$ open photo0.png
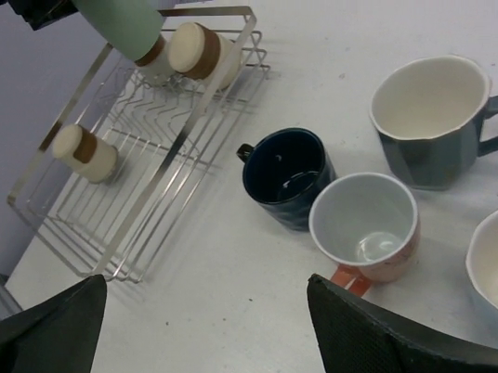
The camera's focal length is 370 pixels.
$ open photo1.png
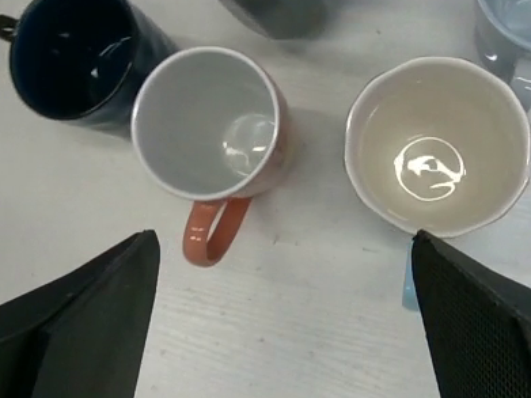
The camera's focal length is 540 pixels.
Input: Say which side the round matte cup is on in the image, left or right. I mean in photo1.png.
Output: right
